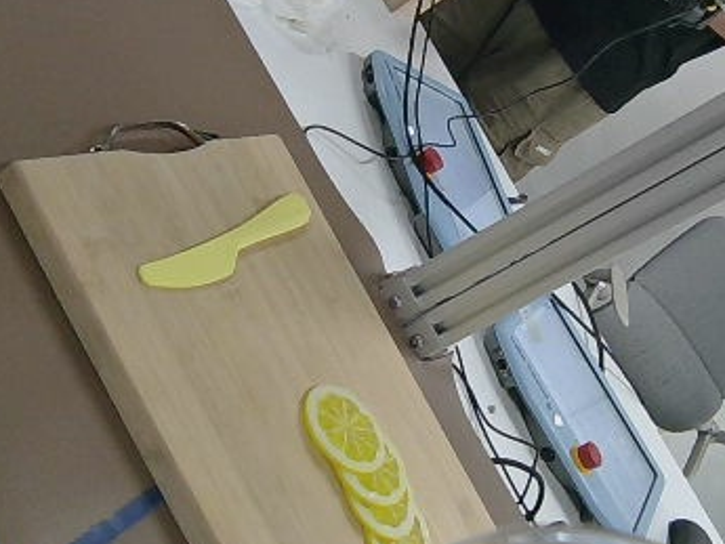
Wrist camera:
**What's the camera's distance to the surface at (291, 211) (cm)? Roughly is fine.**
approx. 63 centimetres

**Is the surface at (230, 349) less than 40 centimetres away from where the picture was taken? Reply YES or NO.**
NO

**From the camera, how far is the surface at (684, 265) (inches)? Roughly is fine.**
approx. 82 inches

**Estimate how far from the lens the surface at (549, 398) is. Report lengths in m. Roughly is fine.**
approx. 1.05 metres

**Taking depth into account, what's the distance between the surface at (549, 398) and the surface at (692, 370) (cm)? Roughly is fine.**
approx. 124 centimetres

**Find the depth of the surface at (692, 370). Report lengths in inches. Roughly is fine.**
approx. 85 inches

